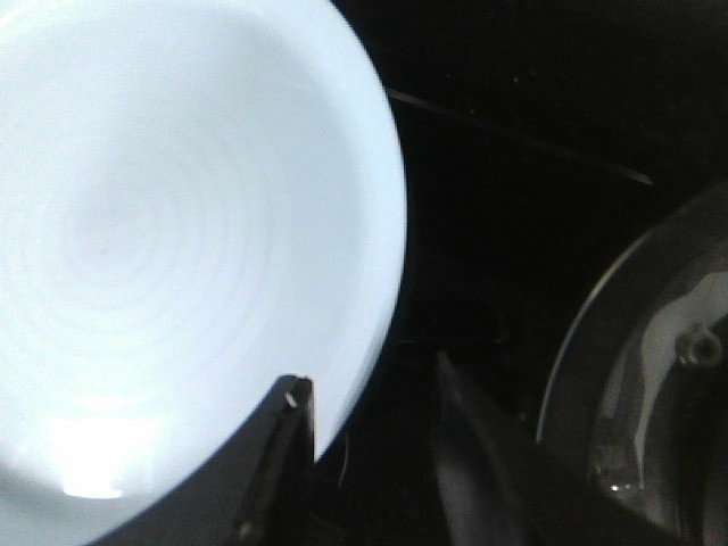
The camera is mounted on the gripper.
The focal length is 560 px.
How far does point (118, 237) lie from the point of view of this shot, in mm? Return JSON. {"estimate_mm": 174}
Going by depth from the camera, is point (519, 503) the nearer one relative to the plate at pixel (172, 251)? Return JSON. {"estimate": true}
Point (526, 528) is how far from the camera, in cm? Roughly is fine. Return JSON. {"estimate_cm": 6}
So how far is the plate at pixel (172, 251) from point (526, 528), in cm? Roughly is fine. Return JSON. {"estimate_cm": 14}
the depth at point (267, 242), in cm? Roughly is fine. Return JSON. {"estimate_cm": 17}
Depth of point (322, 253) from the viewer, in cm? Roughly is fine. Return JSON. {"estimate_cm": 16}
